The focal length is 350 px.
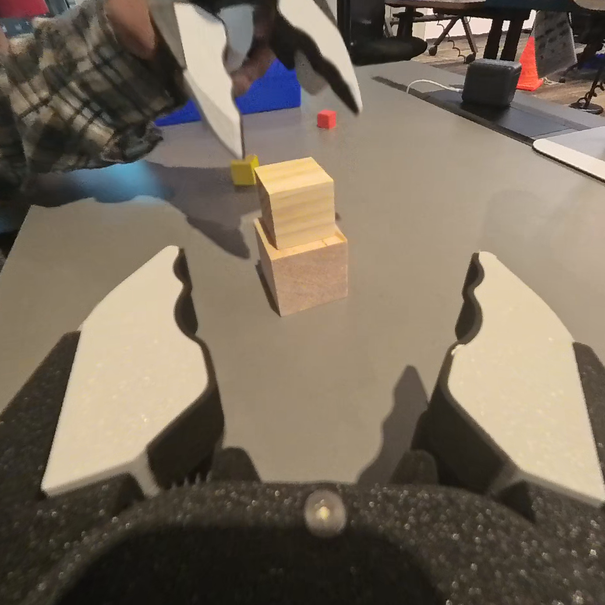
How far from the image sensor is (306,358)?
222 millimetres

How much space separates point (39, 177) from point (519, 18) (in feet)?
8.723

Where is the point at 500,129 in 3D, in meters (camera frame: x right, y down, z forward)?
(0.289, -0.251, 0.464)

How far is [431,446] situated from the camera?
17.5 centimetres

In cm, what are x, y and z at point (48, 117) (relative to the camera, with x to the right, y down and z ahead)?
(-21.9, -16.5, 31.3)

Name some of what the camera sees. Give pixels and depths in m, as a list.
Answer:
- black box [490, 83]: 0.505 m
- plaid sleeve [21, 104]: 0.314 m
- small yellow cube [244, 169]: 0.378 m
- small red cube [326, 118]: 0.494 m
- grey table [407, 287]: 0.256 m
- light wooden cube [296, 199]: 0.198 m

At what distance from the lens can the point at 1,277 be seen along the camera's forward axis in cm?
30.6

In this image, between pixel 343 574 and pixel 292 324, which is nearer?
pixel 343 574

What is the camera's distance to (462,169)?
15.03 inches

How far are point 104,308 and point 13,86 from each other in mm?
352

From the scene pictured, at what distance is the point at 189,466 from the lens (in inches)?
2.98

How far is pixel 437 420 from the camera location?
0.247 feet

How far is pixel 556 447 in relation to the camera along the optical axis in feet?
0.201

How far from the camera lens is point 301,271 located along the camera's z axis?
226 mm
